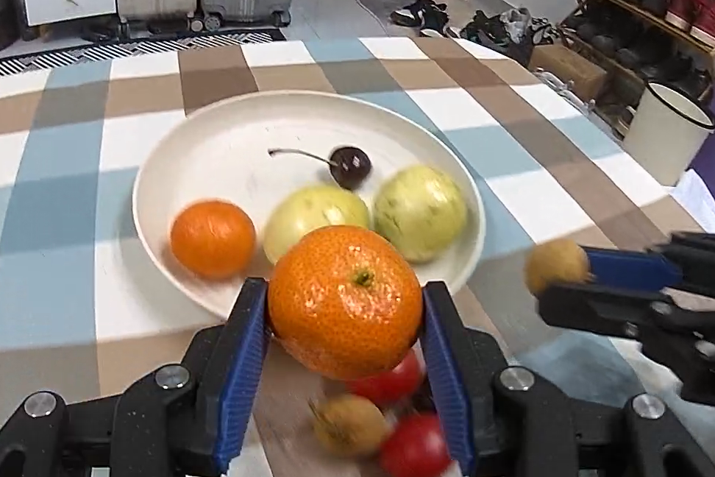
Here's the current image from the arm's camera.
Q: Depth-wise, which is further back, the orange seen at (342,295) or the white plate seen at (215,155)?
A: Probably the white plate.
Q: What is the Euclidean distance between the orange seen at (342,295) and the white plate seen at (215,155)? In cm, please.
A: Best guess: 20.8 centimeters.
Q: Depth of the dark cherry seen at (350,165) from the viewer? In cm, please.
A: About 27.8 centimeters from the camera.
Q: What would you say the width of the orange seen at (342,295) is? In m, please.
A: roughly 0.039 meters
